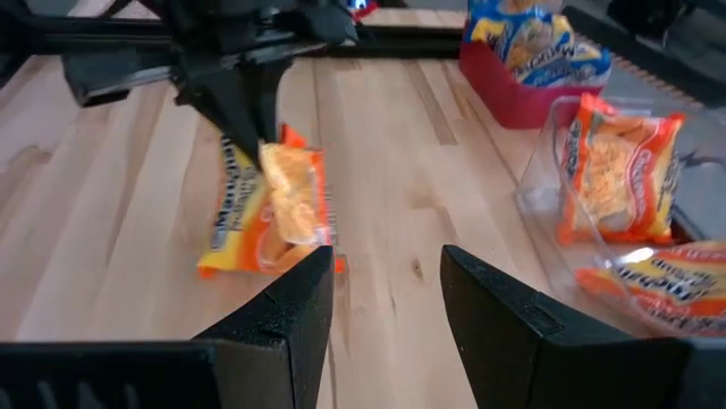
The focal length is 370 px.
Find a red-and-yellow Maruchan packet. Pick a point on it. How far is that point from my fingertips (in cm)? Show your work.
Where the fingertips would meet: at (396, 266), depth: about 10.9 cm
Red-and-yellow Maruchan packet: at (621, 169), depth: about 34.0 cm
Forward = object depth - fingertip depth = 34.0 - 10.9 = 23.1 cm
Right of the fingertips: about 23.1 cm
Down from the fingertips: about -4.9 cm
Total distance = sqrt(forward^2 + right^2 + down^2) = sqrt(23.1^2 + 23.1^2 + (-4.9)^2) = 33.0 cm
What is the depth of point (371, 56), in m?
0.561
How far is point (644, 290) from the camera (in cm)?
27.9
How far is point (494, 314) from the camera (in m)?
0.073
